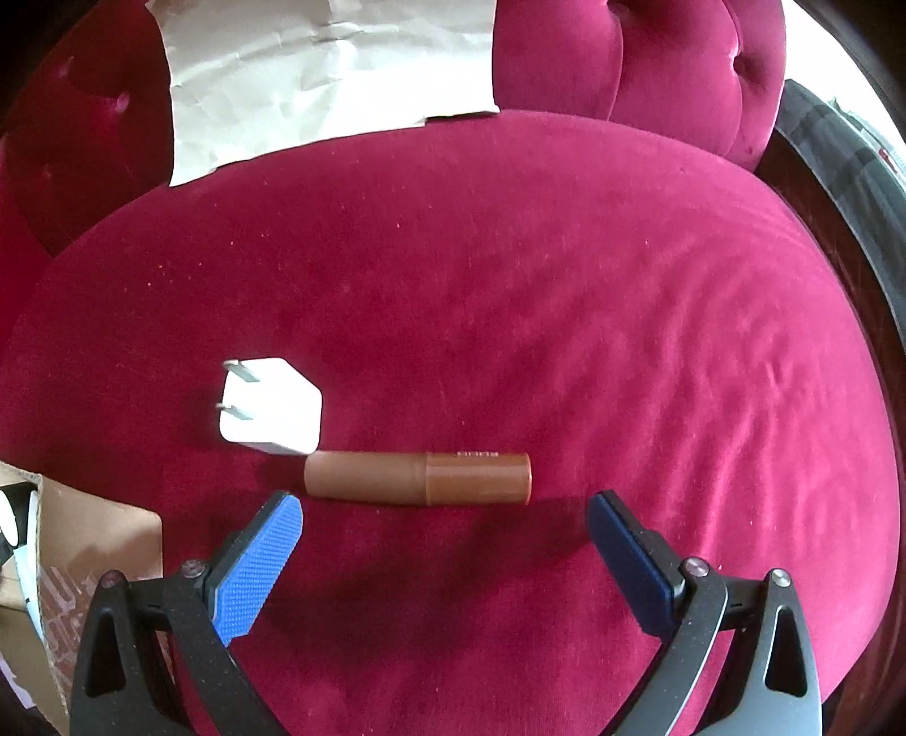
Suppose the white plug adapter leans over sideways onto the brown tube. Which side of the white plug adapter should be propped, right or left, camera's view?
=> right
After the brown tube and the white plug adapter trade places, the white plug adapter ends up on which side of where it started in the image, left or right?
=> right
